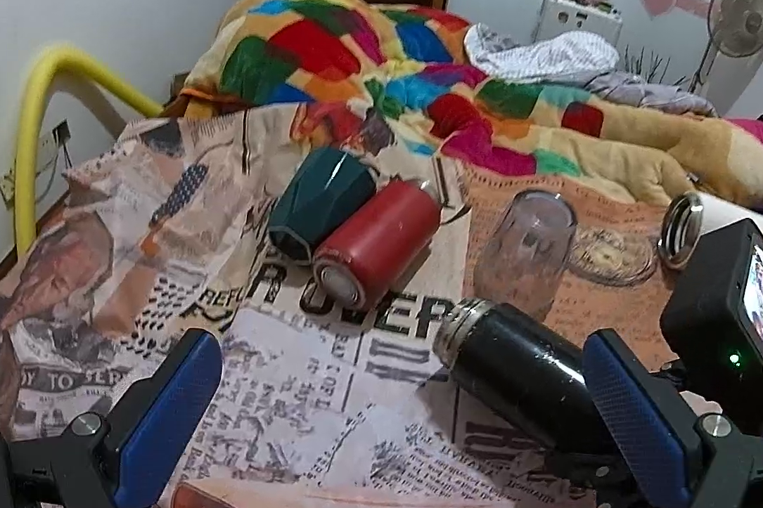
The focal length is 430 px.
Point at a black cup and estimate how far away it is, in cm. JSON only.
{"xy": [514, 376], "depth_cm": 22.0}
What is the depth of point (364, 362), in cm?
29.2
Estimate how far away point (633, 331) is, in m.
0.33
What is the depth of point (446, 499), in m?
0.22
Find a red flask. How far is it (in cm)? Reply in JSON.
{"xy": [380, 243], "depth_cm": 31.5}
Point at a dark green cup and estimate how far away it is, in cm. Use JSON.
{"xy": [317, 201], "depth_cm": 33.2}
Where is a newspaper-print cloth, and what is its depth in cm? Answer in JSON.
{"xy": [296, 391], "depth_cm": 26.9}
